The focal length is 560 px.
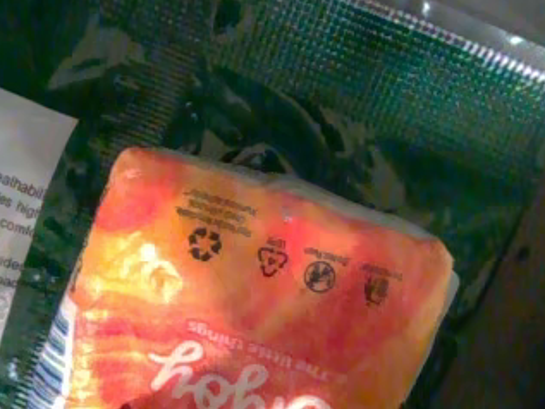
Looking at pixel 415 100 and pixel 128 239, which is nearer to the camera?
pixel 128 239

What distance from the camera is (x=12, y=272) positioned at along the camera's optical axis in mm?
106

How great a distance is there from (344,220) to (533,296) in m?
0.052

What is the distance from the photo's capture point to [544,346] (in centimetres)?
10.9

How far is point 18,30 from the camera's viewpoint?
0.105 meters

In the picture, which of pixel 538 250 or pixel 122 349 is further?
pixel 538 250

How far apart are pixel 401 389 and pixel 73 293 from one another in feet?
0.169

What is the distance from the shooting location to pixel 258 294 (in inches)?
3.08

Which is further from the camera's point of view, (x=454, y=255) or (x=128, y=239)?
(x=454, y=255)

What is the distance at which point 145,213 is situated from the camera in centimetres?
7.8

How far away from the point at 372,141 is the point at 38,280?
69 millimetres

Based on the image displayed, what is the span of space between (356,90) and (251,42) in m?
0.021

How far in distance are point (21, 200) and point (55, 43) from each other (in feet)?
0.098

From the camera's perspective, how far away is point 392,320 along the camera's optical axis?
7.9cm

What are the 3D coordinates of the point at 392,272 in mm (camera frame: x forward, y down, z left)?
(79, 10, -17)

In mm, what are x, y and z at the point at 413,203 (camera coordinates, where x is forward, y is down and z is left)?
(106, 0, -27)

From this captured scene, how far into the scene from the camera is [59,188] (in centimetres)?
10.6

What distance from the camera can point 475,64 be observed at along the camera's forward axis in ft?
0.338

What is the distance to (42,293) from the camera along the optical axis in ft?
0.348

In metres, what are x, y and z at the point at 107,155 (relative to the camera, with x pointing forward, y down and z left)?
(0.106, -0.009, 0.031)

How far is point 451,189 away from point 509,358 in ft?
0.117
